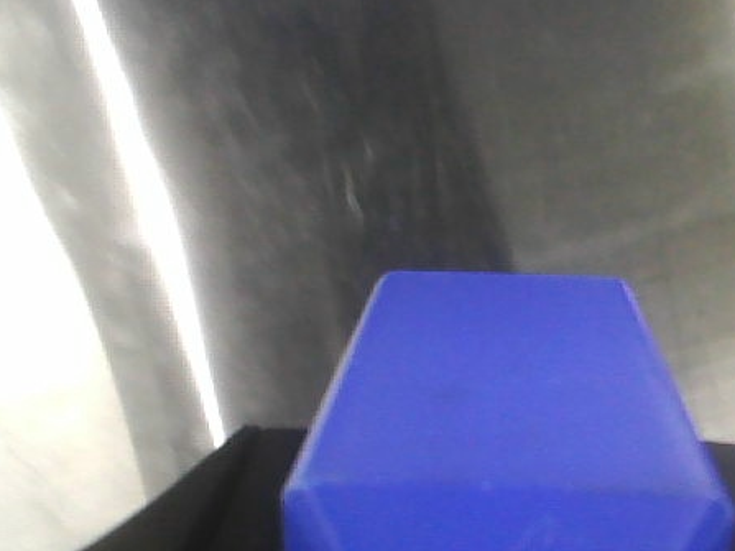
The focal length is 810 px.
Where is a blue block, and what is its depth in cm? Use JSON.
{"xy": [507, 510], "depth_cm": 7.5}
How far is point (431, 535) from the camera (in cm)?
7.3
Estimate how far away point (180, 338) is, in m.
0.284
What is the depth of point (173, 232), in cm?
28.4
